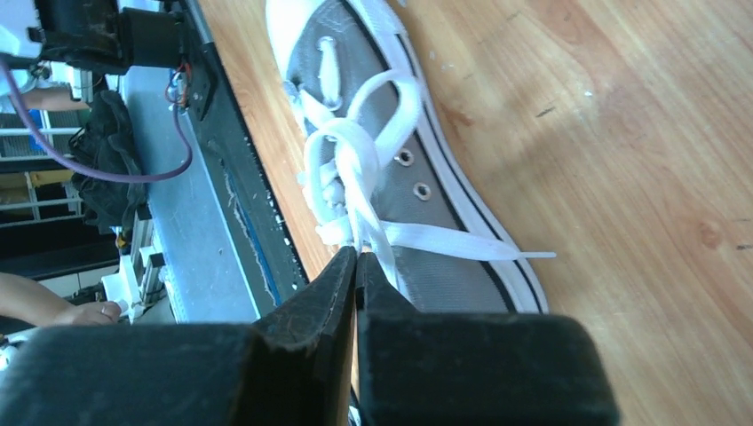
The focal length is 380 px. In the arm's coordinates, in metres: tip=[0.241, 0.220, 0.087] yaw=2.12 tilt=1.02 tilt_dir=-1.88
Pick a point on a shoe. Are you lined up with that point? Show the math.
Shoe: at (393, 200)
Where the gripper would land, going straight down: (467, 227)
Gap right in the image ~ 0.002 m
Gap up in the image ~ 0.021 m
Image right, in the arm's axes = (cos(yaw), sin(yaw)) = (cos(2.12), sin(2.12)) = (-0.522, 0.853)
Image up, in the arm's axes = (-sin(yaw), cos(yaw)) = (-0.853, -0.522)
Move = gap right * image right + gap up * image up = 0.002 * (-0.522, 0.853) + 0.021 * (-0.853, -0.522) = (-0.019, -0.009) m
New position = tip + move = (0.241, 0.220) + (-0.019, -0.009) = (0.222, 0.211) m
Length of the move = sqrt((-0.019)**2 + (-0.009)**2) = 0.021 m
Lined up (within 0.02 m)? 0.021 >= 0.02, so no
